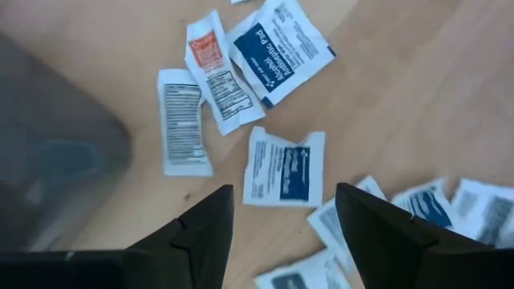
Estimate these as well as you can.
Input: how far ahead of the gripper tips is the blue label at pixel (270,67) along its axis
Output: 5.8 centimeters.
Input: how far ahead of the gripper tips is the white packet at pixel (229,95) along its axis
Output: 5.3 centimeters.
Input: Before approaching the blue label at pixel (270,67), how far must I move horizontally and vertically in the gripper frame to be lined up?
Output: 0.4 centimeters left, then 4.8 centimeters up.
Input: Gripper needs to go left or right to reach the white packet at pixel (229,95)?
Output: Left.
